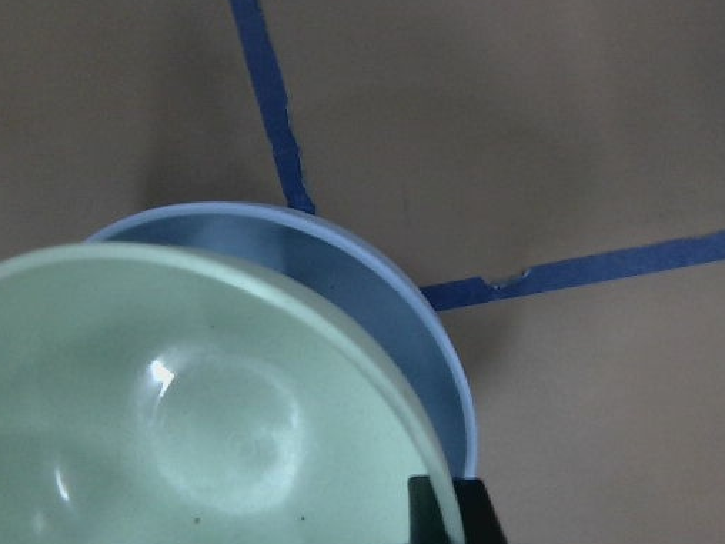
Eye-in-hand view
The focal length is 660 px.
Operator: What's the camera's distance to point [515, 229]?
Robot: 22.1 centimetres
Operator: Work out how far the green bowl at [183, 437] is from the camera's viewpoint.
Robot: 20.5 centimetres
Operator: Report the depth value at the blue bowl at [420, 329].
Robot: 21.4 centimetres
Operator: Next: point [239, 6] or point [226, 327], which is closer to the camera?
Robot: point [226, 327]
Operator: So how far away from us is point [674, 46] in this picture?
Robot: 19.6 centimetres
